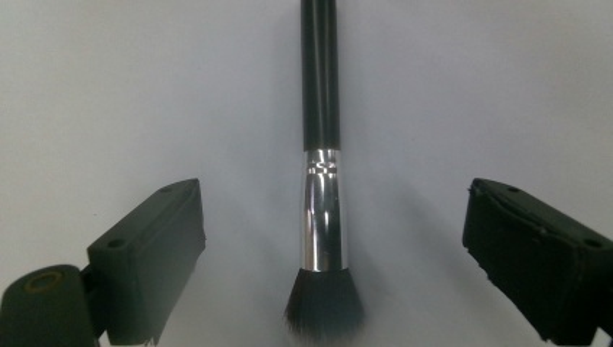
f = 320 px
### 1.6 inches of clearance, enough for the silver ferrule? Return a boolean.
True

### Estimate the real-world distance between the brush seen at (324, 311) and the silver ferrule seen at (324, 236). I need it in inches. Roughly is fine.
About 1 inch

### Give an estimate of the overall length of the silver ferrule. I need it in inches. Roughly is fine.
About 2 inches

